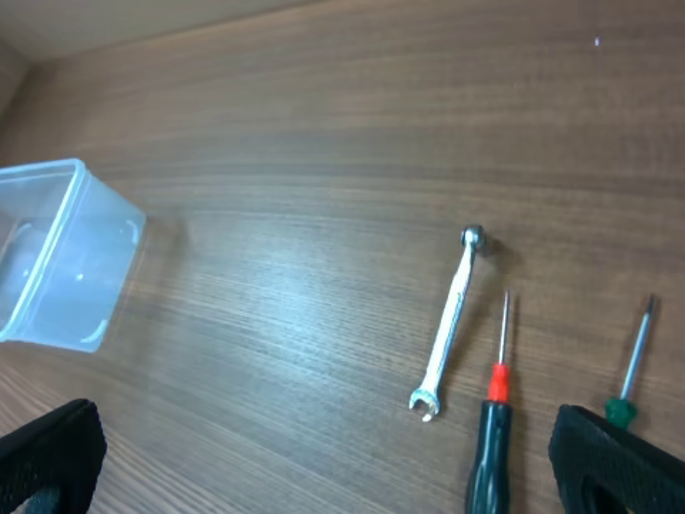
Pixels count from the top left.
How much farther away does the spot at pixel (120,483) sit than the spot at pixel (677,233)? Measure in cm. 10.2 cm
What distance is there between the spot at pixel (120,483) and the spot at pixel (408,74)? Measure in cm. 44.0 cm
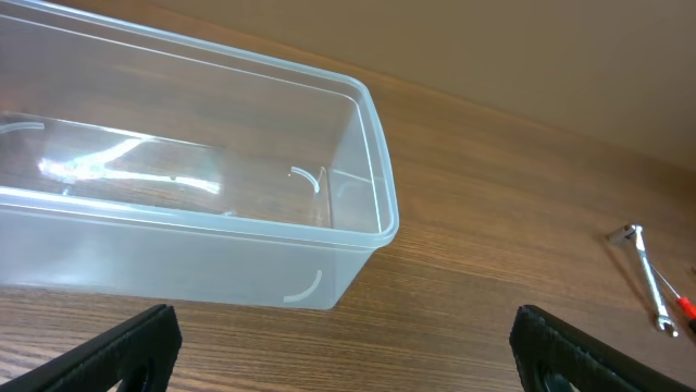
How much farther away does the spot at pixel (241,185) sit than the spot at pixel (27,305)? Measure in cm. 11.6 cm
What distance is there between the spot at pixel (531,249) and the spot at pixel (241,185)? Measure in cm. 30.3 cm
